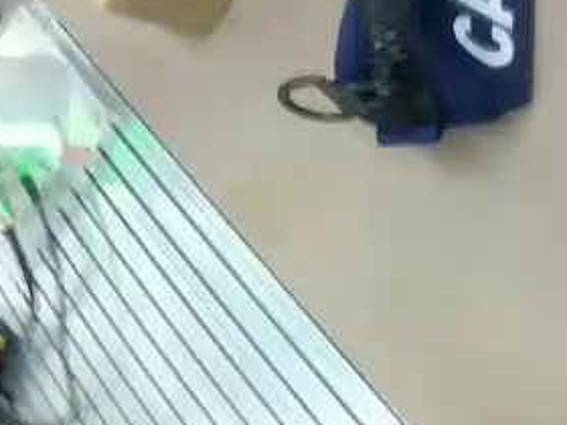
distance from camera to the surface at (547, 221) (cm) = 34
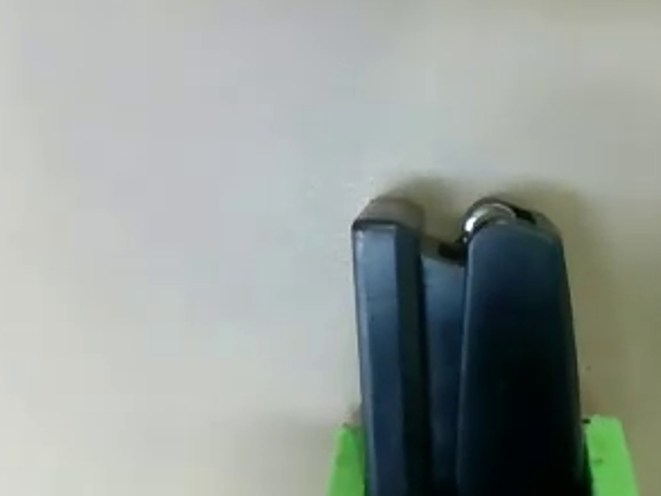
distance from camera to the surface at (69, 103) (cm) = 17
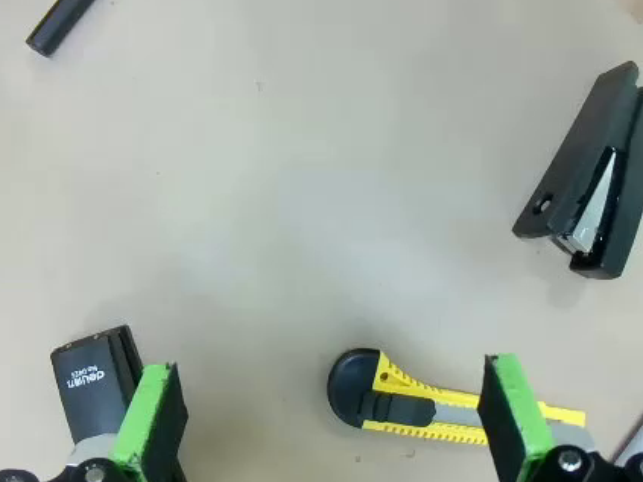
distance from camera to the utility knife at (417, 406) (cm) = 24
